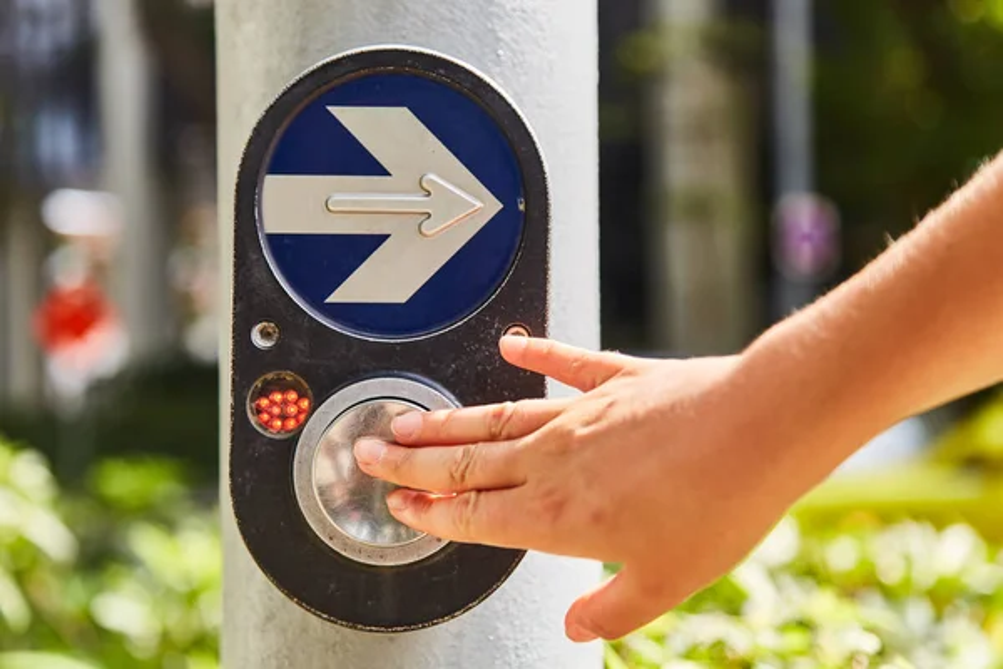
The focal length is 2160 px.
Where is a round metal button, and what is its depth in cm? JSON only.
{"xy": [351, 487], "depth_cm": 90.5}
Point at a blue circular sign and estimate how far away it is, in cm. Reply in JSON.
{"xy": [392, 196], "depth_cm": 90.6}
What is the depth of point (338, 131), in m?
0.91
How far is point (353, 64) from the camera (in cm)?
90.9
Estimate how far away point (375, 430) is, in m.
0.90
